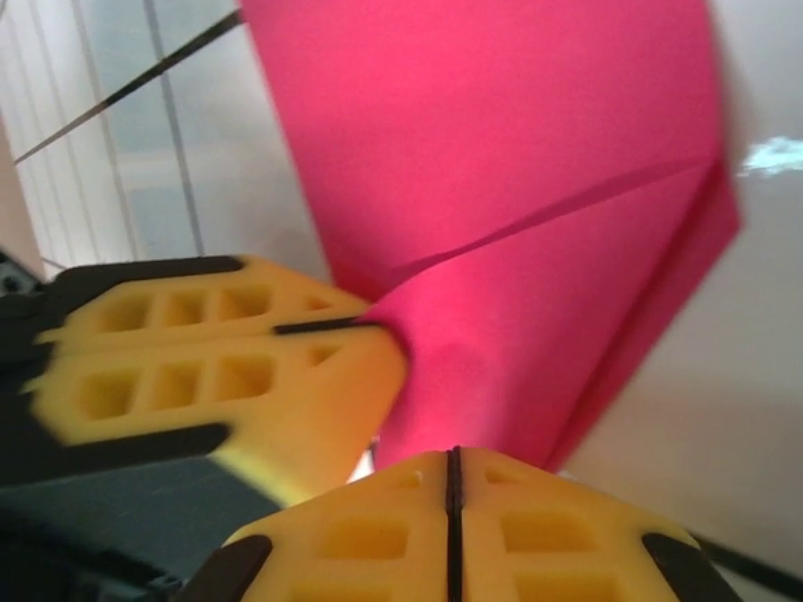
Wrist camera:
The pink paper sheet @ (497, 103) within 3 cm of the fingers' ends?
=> No.
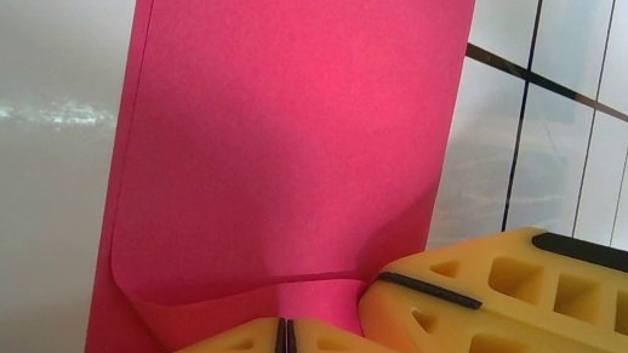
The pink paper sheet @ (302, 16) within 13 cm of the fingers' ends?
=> Yes.
